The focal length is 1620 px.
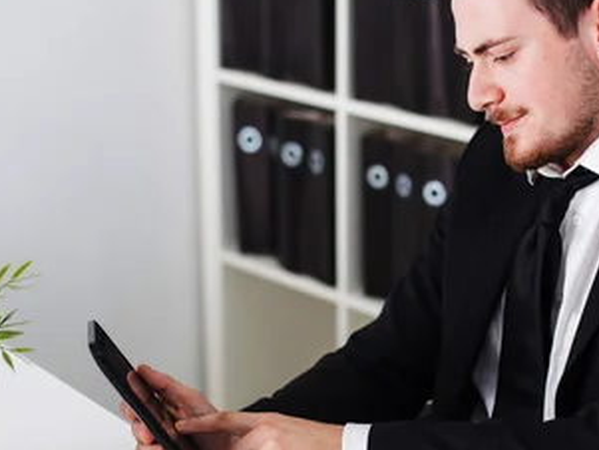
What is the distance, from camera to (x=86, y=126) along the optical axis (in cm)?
311

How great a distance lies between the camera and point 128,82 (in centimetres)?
314

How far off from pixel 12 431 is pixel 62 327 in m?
1.46

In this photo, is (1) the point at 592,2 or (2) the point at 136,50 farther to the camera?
(2) the point at 136,50

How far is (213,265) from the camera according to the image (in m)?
3.29

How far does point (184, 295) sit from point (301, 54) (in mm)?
623

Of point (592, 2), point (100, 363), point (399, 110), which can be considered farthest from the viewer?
point (399, 110)

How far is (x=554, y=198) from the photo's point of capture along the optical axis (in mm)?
1809

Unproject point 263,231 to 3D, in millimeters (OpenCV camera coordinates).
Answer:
(-70, 14, 3191)

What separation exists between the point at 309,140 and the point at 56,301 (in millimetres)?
581

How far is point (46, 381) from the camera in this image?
182cm

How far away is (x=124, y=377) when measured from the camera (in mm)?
1493

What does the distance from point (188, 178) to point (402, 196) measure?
1.84ft

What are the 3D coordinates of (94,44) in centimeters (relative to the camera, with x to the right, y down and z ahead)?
(-38, -34, 308)

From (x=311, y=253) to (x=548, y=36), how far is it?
1.43 m

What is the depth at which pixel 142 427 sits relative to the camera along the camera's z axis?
156 cm

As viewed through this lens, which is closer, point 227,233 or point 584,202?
point 584,202

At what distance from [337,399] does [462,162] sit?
12.5 inches

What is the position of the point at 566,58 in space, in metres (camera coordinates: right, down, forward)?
(0.28, -0.18, 1.72)

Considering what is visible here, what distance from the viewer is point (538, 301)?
178 cm

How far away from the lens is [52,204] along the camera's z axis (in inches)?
122

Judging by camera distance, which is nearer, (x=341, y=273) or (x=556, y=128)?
(x=556, y=128)

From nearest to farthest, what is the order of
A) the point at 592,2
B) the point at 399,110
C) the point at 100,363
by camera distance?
the point at 100,363 → the point at 592,2 → the point at 399,110
